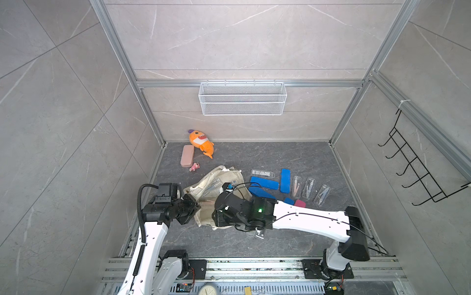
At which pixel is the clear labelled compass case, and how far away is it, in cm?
(265, 173), 103.9 cm
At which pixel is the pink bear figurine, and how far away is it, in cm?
(195, 166), 107.3 cm
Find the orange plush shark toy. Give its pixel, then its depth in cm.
(198, 139), 112.6 cm
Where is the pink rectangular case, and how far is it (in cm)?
(187, 155), 112.6 cm
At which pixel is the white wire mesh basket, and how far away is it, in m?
(240, 100), 0.901 m
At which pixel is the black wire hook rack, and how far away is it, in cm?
(436, 194), 58.8 cm
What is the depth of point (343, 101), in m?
1.038
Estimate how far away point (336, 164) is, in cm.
113.2
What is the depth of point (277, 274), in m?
0.743
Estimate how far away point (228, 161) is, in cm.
112.3
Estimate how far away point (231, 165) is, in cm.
110.5
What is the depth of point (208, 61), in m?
0.857
